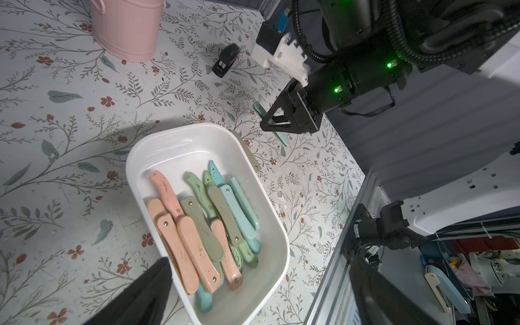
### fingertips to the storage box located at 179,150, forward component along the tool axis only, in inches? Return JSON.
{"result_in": 8.4}

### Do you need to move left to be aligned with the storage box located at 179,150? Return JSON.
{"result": true}

